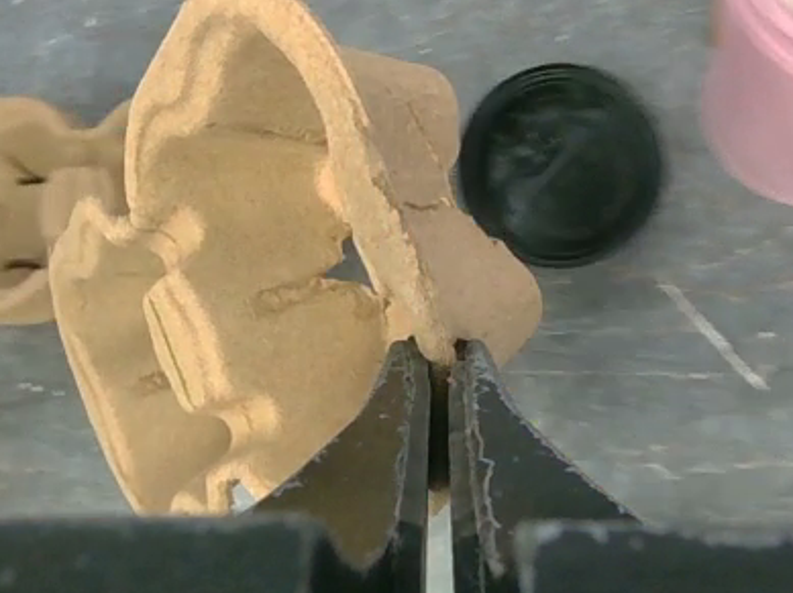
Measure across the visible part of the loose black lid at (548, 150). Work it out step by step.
Actual span ≈ 9.3 cm
Edges: (489, 91), (633, 235)
Apparent span = √((633 - 489)² + (235 - 91)²) = 204 px
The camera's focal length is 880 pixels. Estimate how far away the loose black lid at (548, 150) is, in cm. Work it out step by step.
Distance = focal length × actual span / apparent span = 880 × 9.3 / 204 = 40.1 cm
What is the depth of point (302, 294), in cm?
21.9
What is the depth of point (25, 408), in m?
0.465
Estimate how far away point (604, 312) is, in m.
0.410
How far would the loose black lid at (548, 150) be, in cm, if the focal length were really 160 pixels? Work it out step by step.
Distance = focal length × actual span / apparent span = 160 × 9.3 / 204 = 7.3 cm
